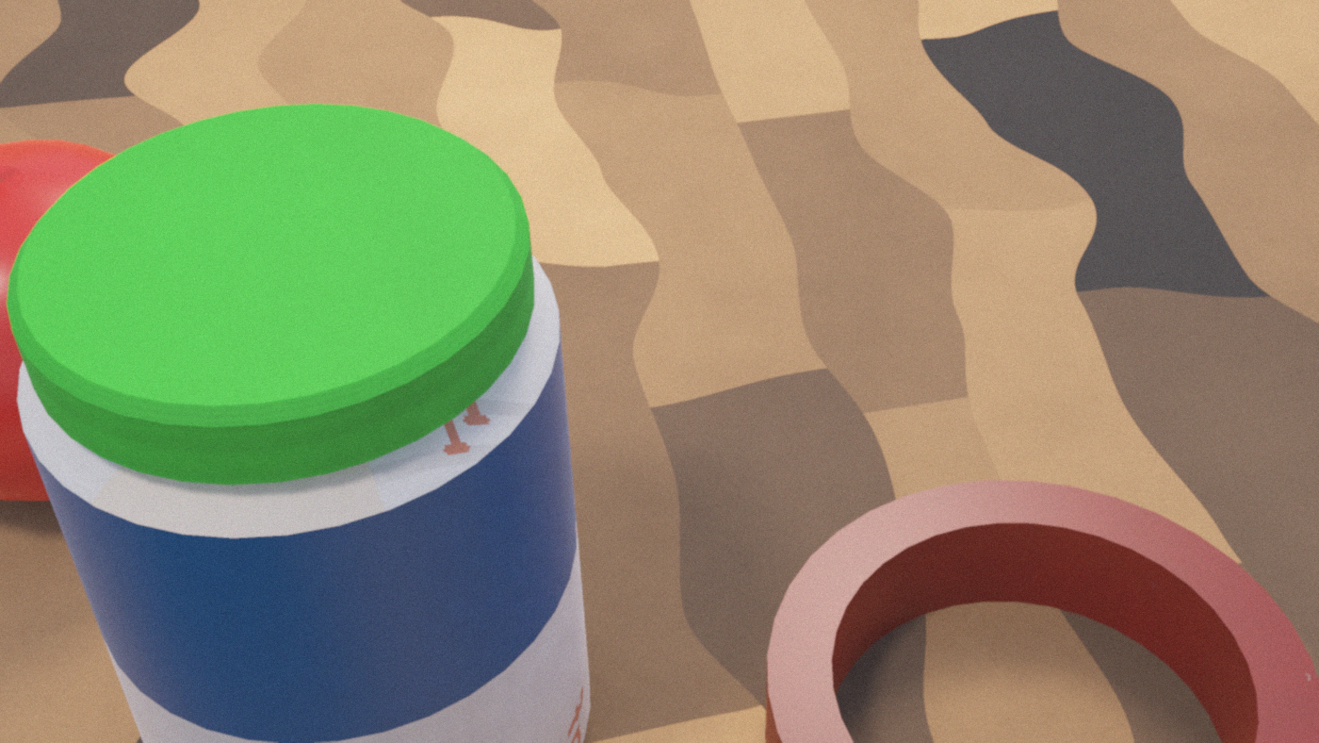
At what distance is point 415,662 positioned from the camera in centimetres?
25.7

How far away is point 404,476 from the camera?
0.236 metres

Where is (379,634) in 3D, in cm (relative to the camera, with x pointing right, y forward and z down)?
(-4.2, 25.0, 3.9)

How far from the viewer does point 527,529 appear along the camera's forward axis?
26.1cm

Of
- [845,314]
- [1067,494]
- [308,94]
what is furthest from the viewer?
[308,94]

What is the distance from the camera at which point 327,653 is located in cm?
24.9

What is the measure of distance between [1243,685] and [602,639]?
0.408 ft

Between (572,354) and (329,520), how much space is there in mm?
181

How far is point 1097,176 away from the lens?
0.460 m

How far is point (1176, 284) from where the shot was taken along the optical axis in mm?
424

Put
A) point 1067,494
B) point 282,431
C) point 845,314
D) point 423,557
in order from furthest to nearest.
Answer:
point 845,314 → point 1067,494 → point 423,557 → point 282,431

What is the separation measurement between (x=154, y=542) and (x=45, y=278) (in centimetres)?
4.2

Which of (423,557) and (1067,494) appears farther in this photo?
(1067,494)

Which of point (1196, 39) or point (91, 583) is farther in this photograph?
point (1196, 39)

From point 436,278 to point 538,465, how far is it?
35mm

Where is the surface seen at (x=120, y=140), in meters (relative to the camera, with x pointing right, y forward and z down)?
(-0.156, 0.485, -0.067)

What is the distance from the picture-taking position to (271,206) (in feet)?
0.837

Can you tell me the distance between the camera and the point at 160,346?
0.759ft

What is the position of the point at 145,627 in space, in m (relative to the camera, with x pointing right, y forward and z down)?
(-0.078, 0.253, 0.039)

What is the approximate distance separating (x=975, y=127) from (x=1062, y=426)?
4.87 inches

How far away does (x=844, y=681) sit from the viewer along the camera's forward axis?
33.4 cm

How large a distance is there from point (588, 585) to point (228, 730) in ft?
0.346

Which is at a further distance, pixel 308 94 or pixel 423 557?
pixel 308 94
